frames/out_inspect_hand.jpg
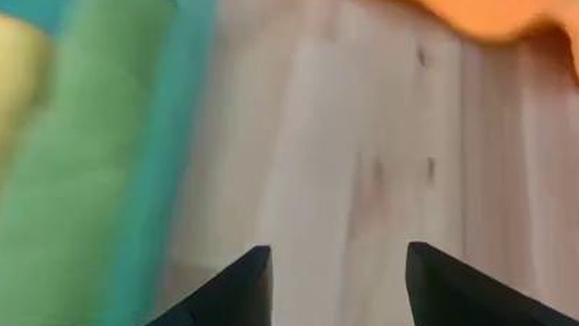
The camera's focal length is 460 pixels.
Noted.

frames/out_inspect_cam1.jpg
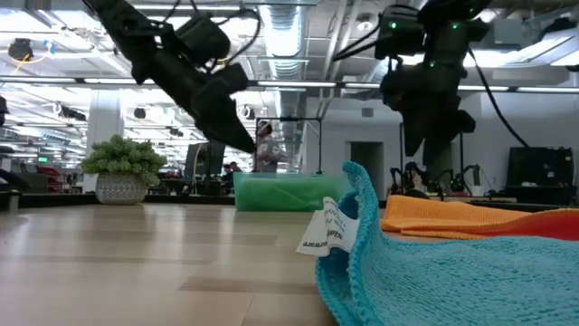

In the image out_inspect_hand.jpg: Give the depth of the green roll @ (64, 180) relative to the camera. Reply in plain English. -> About 162 mm from the camera.
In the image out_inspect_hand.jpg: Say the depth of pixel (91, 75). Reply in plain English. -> 185 mm or so.
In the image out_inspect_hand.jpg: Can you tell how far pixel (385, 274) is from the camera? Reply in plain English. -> Maybe 203 mm.
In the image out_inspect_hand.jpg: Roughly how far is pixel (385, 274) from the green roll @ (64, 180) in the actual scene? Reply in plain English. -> About 136 mm apart.
